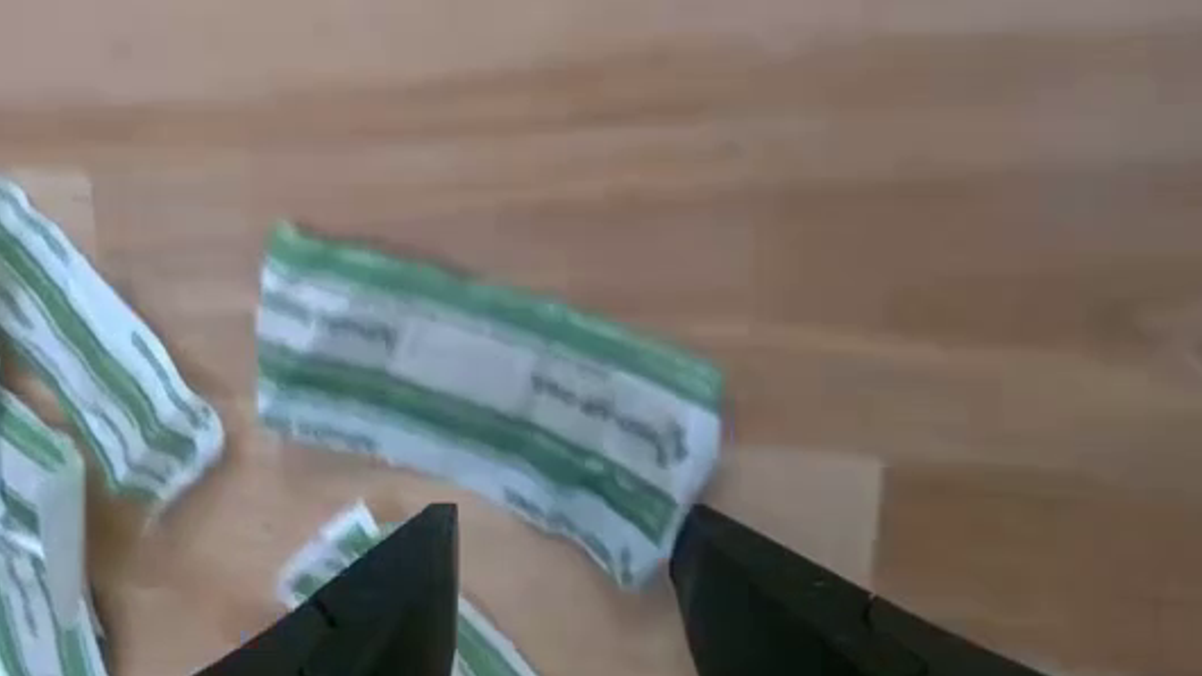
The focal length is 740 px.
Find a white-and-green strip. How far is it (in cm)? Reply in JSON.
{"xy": [148, 427], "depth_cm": 13.9}
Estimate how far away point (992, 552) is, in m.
0.09
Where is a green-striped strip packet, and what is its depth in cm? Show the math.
Pixel: (436, 370)
Opposite edges: (262, 293), (698, 489)
Size in pixels = √((698 - 262)² + (489 - 293)²) = 478 px
True size ≈ 7.8 cm
Distance from the camera = focal length × true size / size in pixels = 740 × 7.8 / 478 = 12.1 cm
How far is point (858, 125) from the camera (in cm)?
9.0
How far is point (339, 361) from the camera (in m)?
0.12
